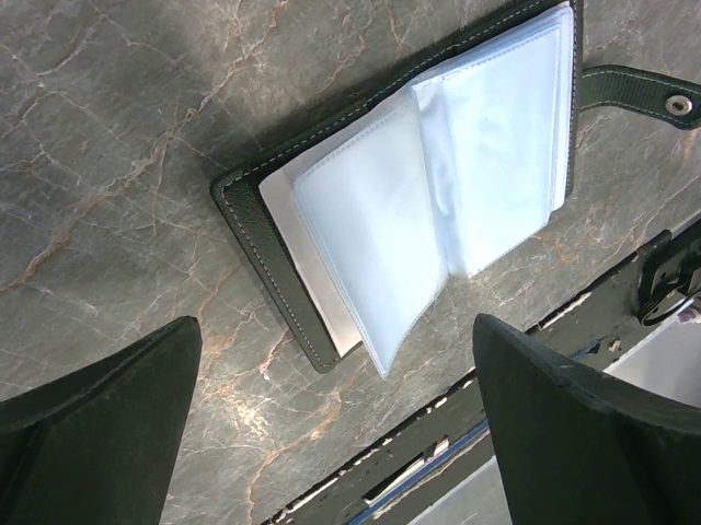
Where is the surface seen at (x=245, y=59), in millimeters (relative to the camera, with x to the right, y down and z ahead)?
(-31, -60, 138)

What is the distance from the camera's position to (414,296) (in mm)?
202

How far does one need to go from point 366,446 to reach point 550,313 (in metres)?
0.15

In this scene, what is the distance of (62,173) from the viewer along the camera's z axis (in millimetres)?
129

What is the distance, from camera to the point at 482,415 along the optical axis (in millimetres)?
334

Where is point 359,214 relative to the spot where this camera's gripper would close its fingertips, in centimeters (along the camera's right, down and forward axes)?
(0.8, -3.6, 1.6)

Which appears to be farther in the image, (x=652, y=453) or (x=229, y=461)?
(x=229, y=461)

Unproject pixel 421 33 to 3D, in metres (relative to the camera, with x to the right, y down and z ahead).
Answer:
(0.024, -0.079, 0.162)

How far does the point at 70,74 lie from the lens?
119 mm

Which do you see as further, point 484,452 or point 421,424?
point 484,452

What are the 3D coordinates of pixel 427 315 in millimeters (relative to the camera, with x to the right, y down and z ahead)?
(40, 27, 246)

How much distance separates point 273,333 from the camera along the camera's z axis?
199mm

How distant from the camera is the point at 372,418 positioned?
0.27 m

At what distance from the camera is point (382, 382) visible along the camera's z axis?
0.26 m

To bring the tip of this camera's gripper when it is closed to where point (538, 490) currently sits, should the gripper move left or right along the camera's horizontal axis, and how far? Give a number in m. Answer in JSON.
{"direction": "right", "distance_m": 0.045}

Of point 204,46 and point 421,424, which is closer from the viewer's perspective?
point 204,46

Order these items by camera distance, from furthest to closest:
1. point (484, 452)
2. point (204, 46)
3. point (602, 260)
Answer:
point (484, 452), point (602, 260), point (204, 46)

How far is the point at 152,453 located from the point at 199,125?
0.09m

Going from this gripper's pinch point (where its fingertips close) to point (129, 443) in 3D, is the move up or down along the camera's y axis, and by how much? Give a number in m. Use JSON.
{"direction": "down", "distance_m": 0.019}

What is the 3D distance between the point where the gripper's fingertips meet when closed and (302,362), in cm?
7.5

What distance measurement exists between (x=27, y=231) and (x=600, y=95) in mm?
230

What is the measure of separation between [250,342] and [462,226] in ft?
0.33

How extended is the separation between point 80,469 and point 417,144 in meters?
0.14

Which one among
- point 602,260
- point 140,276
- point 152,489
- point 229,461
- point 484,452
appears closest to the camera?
point 152,489

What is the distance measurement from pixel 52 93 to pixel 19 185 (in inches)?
1.06

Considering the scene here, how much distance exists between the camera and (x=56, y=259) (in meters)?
0.14

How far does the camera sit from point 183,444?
0.21m
